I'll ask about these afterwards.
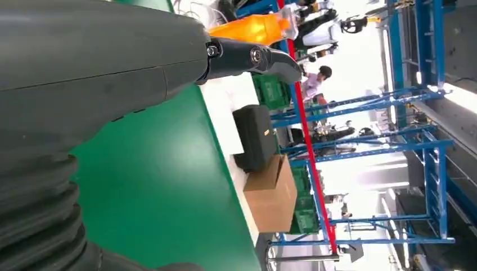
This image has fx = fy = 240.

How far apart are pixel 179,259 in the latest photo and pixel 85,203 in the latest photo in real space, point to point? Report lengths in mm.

244 millimeters

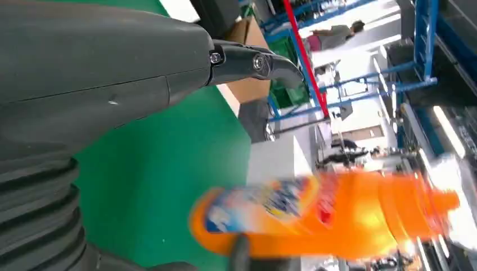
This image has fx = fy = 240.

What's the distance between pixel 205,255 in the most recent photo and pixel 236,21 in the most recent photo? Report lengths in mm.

794 millimeters

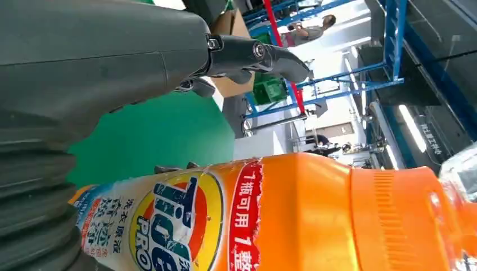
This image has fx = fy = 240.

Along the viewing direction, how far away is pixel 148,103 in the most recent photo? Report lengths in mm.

495 millimeters

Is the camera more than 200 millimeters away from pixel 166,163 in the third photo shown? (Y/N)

Y

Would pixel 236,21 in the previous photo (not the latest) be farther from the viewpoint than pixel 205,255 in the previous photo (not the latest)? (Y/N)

Y

